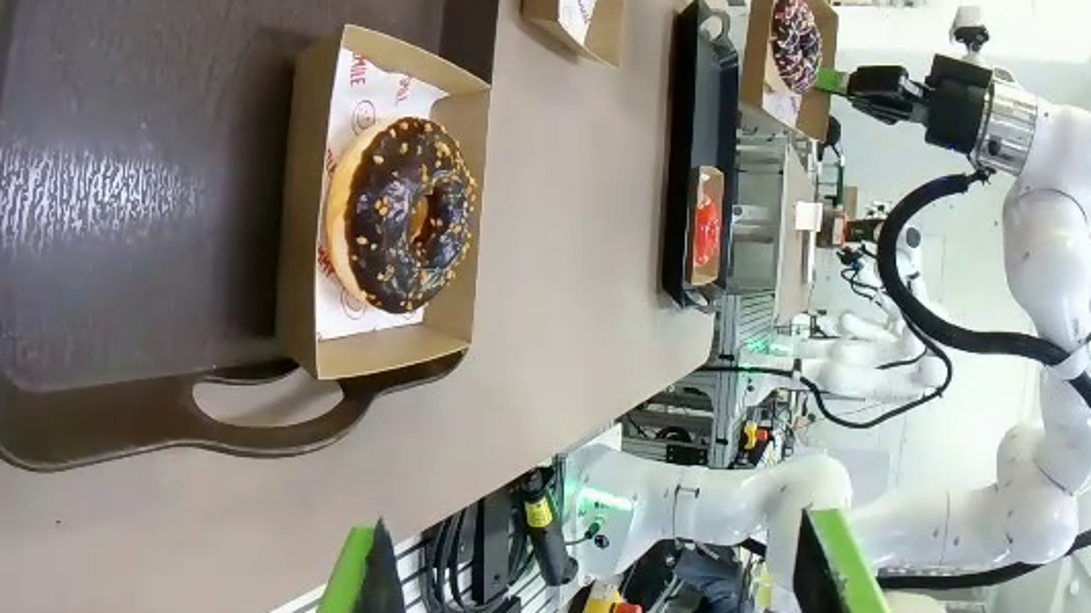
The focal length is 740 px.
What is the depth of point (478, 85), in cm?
38.1
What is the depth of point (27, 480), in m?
0.19
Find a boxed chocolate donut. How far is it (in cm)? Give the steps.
Location: (386, 203)
Endpoints: (370, 371), (394, 40)
Span in the image = sqrt((394 - 370)**2 + (371 - 40)**2) = 332 px
Physical span ~ 15.0 cm
Distance = focal length * physical span / span in the image = 740 * 15.0 / 332 = 33.4 cm
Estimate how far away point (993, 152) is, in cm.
61.7
